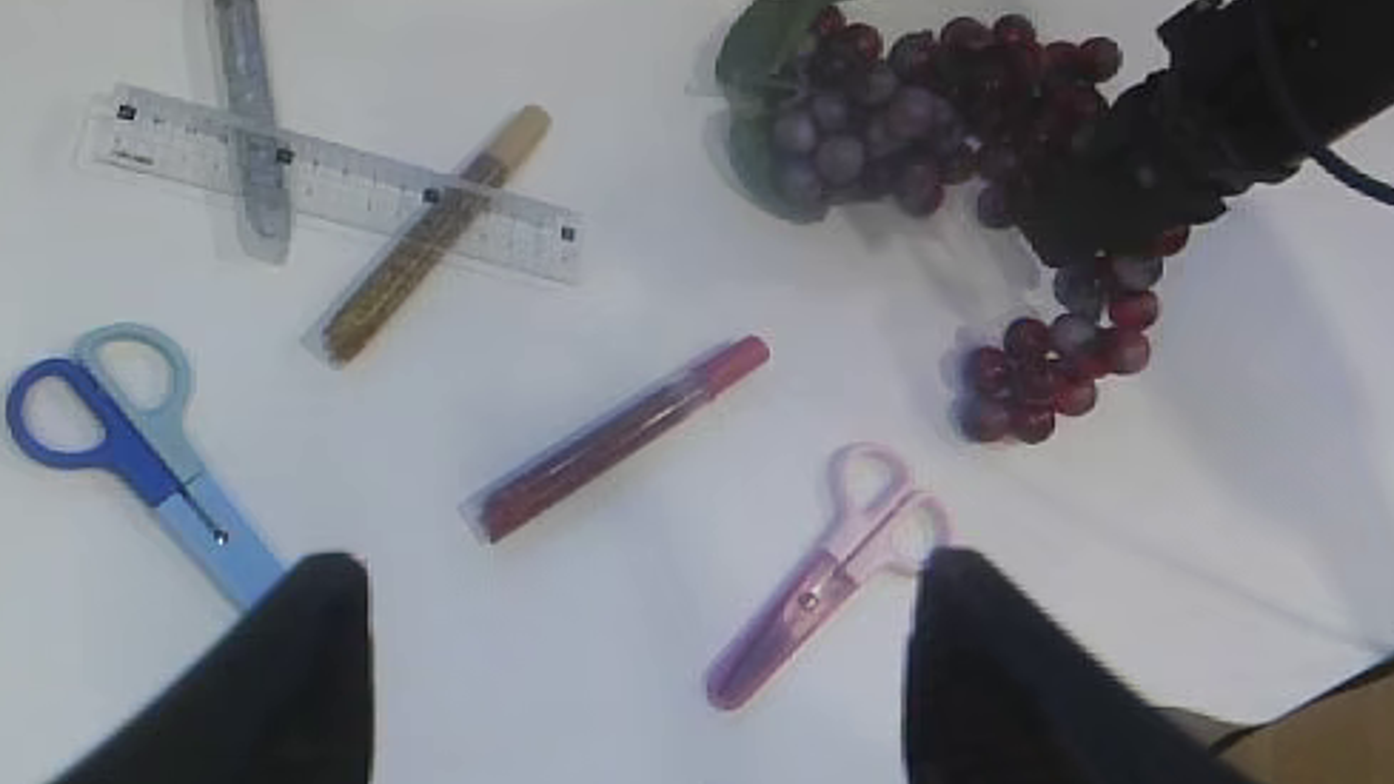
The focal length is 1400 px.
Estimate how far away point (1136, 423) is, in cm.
58.0
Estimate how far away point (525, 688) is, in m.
0.43
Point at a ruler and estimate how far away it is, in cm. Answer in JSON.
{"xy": [143, 132], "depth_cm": 44.9}
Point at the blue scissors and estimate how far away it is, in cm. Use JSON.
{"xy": [143, 446], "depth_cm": 41.1}
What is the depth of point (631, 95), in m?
0.55
